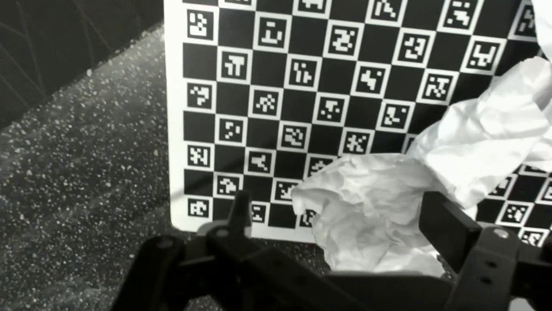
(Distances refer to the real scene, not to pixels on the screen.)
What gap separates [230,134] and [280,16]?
0.076 metres

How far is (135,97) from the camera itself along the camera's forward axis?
0.206 m

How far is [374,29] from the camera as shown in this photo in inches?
6.91

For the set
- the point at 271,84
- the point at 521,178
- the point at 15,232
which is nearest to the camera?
the point at 271,84

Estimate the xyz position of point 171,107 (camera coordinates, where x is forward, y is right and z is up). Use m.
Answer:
(0.194, -0.065, 0.030)

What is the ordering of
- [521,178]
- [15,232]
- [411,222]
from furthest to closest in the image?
[15,232]
[521,178]
[411,222]

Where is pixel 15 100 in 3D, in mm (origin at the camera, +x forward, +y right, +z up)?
(210, -174, 37)

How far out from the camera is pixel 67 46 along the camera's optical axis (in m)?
0.195

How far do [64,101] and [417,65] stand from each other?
8.80 inches

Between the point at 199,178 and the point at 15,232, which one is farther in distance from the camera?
the point at 15,232

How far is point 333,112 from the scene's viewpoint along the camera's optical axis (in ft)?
0.638

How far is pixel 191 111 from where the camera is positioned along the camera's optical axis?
0.195 meters

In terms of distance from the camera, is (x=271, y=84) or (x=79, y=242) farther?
(x=79, y=242)

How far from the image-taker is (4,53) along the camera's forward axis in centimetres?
19.7

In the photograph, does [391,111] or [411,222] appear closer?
[411,222]

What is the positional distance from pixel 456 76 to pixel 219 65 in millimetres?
138

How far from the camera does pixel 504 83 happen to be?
0.158 metres

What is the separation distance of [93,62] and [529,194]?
299 mm

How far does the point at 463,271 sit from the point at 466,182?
0.272 ft

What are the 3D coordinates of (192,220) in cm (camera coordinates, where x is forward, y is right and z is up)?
(22.7, -6.1, -4.6)

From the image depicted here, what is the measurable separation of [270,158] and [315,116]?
0.131 feet

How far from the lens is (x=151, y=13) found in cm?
18.5

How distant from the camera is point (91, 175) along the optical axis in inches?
9.14
